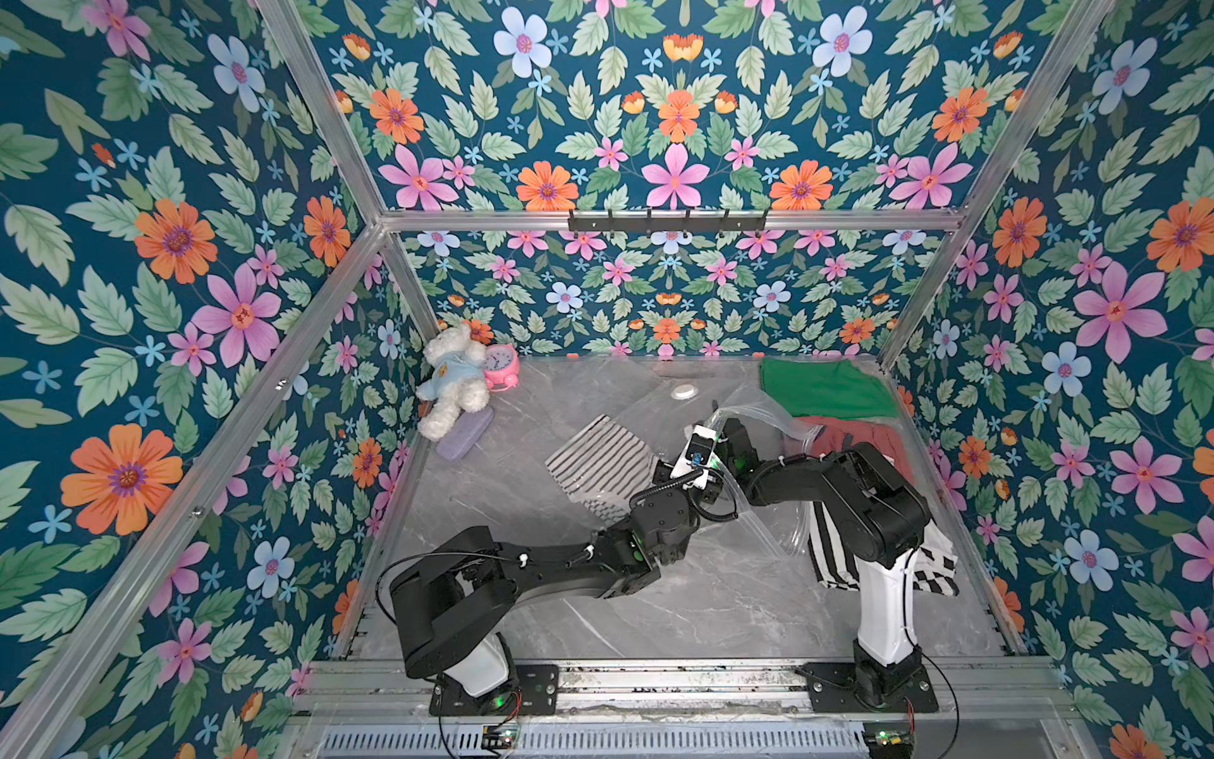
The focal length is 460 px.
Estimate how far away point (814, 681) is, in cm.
74.5
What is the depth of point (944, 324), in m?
1.052
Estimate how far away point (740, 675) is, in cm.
76.7
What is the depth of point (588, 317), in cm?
116.4
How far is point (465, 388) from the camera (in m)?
1.001
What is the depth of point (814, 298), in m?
1.128
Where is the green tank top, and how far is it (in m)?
(812, 388), 1.158 m
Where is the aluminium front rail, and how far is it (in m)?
(389, 689), 0.767 m
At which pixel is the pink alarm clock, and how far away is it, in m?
(502, 363), 1.188 m
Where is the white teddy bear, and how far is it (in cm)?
(456, 381), 107.8 cm
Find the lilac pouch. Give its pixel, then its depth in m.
(468, 427), 1.045 m
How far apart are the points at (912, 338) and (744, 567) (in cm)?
73.8
